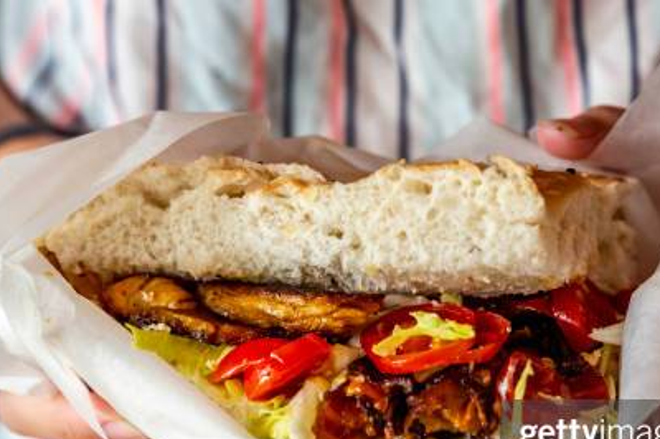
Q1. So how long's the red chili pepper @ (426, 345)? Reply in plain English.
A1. 39 mm.

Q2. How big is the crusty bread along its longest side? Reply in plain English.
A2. Roughly 157 mm at its longest.

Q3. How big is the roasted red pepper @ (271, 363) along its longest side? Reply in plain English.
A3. I'd guess 33 mm.

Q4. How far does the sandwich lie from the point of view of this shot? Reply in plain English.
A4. The depth is 431 mm.

